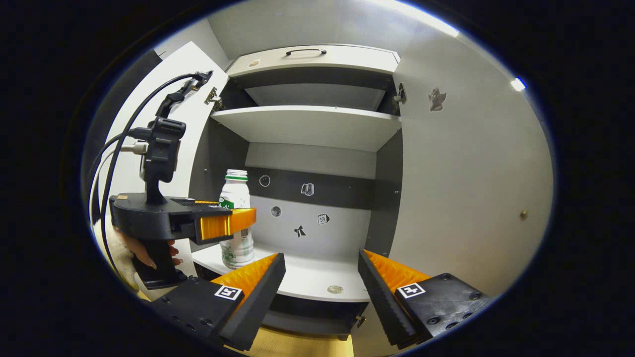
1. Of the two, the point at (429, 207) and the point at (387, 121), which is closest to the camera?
point at (429, 207)
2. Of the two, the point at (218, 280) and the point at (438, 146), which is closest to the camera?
point at (218, 280)
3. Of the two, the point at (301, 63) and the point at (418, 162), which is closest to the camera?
point at (418, 162)
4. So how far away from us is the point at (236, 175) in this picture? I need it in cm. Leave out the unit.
24.3
